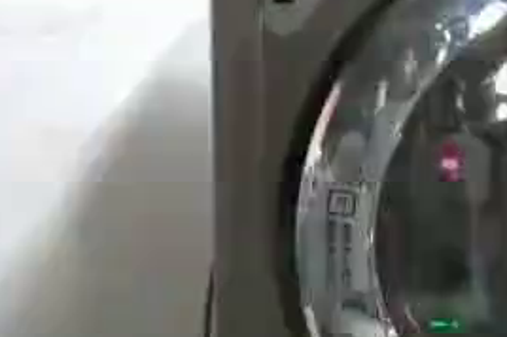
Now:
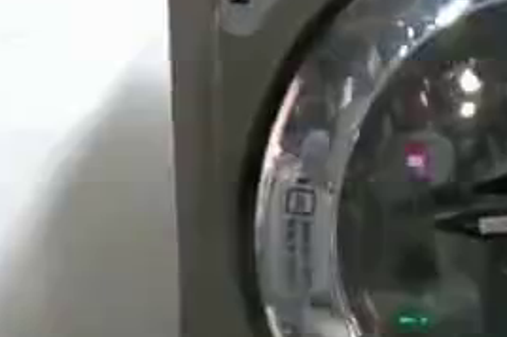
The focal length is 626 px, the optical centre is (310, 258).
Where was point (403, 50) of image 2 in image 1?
[443, 52]
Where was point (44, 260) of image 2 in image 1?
[73, 256]
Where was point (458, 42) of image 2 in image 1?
[499, 45]
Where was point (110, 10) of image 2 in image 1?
[144, 10]
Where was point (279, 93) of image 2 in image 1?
[321, 94]
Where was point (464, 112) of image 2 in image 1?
[500, 116]
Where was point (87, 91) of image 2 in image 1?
[120, 90]
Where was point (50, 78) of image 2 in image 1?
[83, 76]
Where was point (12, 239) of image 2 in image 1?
[42, 235]
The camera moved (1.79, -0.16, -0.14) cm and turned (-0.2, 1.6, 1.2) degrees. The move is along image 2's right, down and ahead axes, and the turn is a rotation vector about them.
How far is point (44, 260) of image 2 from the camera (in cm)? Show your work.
In image 1: (73, 256)
Lens distortion: small
Without the rotation = (73, 256) rotated by (0.2, -1.6, -1.2) degrees = (53, 259)
Shift in x = 53 - 44 = 9 px, too small to triangulate
Depth by eye: about 123.6 cm
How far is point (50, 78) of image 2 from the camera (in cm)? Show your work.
In image 1: (83, 76)
Lens distortion: small
Without the rotation = (83, 76) rotated by (0.2, -1.6, -1.2) degrees = (59, 77)
Shift in x = 59 - 50 = 9 px, too small to triangulate
Depth by eye: about 117.7 cm
